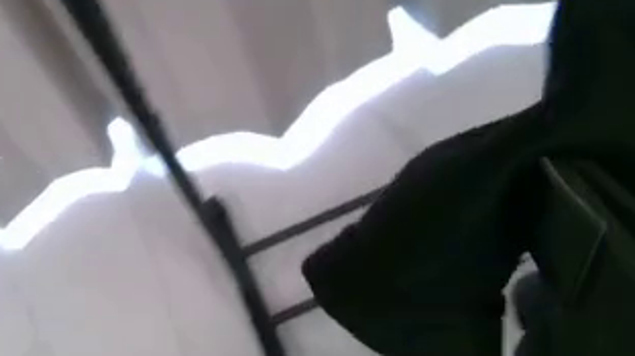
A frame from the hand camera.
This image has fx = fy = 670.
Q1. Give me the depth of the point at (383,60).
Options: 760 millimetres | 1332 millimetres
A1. 1332 millimetres

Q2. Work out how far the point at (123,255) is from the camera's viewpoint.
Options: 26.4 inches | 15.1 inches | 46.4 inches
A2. 46.4 inches

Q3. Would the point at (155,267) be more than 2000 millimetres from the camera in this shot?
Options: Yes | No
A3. No

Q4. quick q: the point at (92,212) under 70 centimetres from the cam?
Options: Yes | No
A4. No

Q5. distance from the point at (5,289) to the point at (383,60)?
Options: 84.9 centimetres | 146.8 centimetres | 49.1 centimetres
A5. 84.9 centimetres

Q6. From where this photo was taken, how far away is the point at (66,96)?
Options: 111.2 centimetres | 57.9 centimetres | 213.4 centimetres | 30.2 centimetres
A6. 111.2 centimetres

